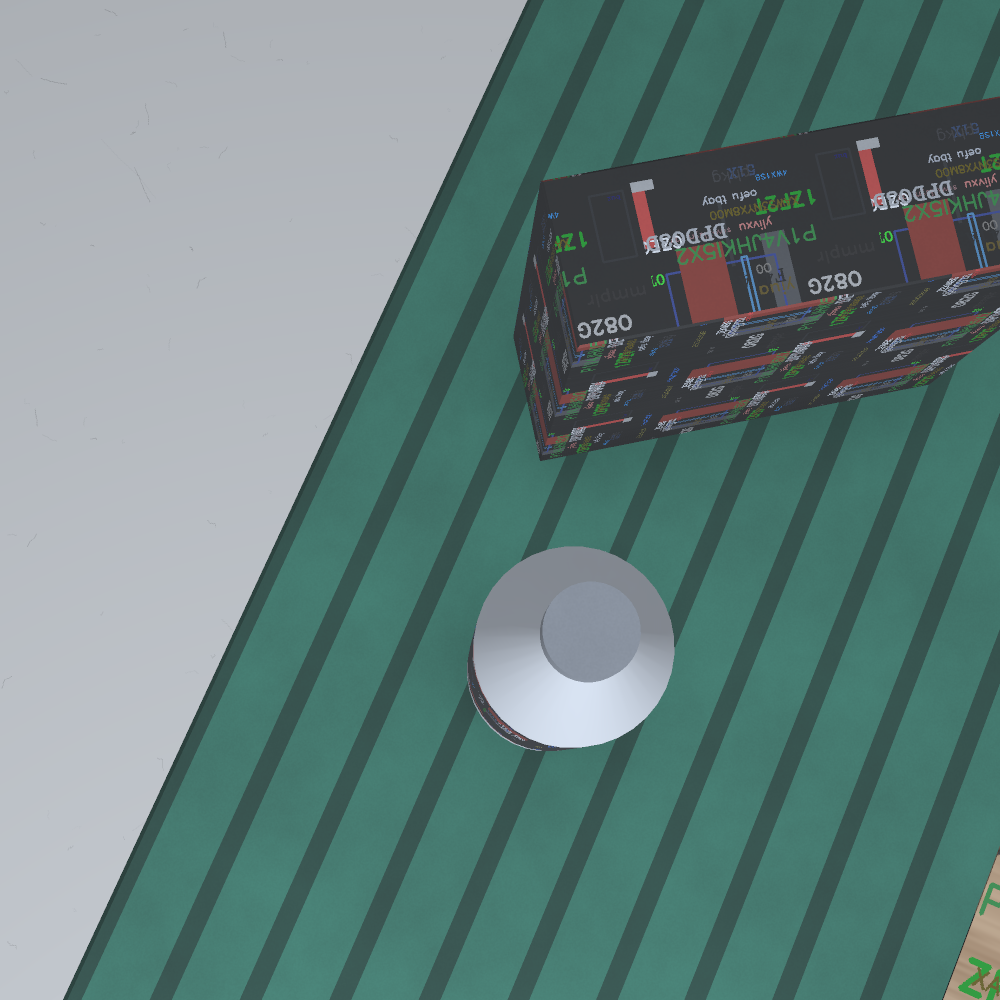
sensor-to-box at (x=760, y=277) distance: 20.4 inches.
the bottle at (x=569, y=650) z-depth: 19.1 inches.
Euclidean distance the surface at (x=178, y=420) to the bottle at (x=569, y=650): 35.2 inches.
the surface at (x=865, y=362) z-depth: 24.9 inches.
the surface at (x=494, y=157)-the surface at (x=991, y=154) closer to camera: The surface at (x=991, y=154).
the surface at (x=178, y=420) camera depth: 52.2 inches.
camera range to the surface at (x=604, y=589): 19.3 inches.
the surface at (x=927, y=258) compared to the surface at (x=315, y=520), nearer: The surface at (x=927, y=258).
